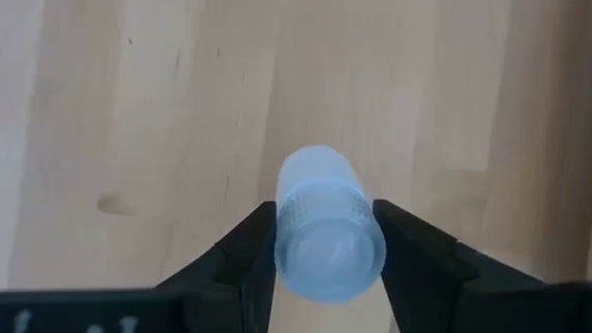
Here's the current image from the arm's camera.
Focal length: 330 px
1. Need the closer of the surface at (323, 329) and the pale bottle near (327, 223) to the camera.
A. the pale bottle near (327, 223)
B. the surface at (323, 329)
A.
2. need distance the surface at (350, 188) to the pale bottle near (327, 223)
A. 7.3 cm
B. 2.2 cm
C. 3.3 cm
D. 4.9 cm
B.
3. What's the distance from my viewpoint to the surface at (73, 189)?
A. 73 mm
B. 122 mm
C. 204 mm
C.
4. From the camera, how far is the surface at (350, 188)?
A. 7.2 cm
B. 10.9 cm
B.
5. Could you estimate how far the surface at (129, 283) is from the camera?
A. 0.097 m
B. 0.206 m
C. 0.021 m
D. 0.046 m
B.
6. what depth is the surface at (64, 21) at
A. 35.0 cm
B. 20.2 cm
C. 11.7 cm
B.
